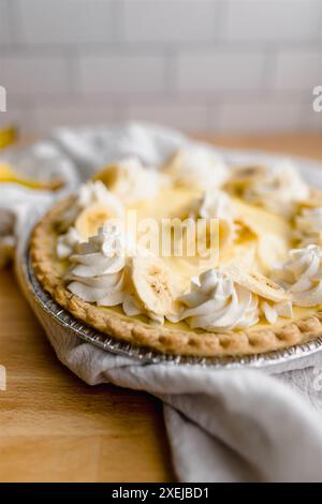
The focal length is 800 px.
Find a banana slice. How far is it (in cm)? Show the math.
Pixel: (258, 284)
Edge pixels: (222, 268), (289, 299)
Span in the image = sqrt((289 - 222)^2 + (299 - 268)^2) = 74 px
Real span ≈ 4.4 cm
Distance = focal length * real span / span in the image = 800 * 4.4 / 74 = 47.6 cm
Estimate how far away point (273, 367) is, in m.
0.457
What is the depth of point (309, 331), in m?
0.465
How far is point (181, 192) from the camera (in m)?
0.618
